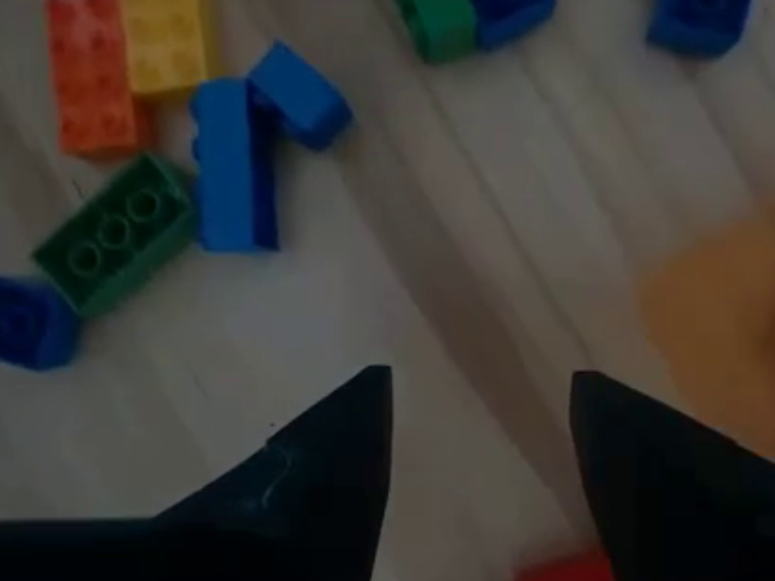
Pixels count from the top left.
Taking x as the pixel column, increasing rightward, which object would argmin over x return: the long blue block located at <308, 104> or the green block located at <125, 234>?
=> the green block
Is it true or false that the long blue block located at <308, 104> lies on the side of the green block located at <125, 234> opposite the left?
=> true
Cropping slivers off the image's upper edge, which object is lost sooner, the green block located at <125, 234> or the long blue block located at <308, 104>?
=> the long blue block
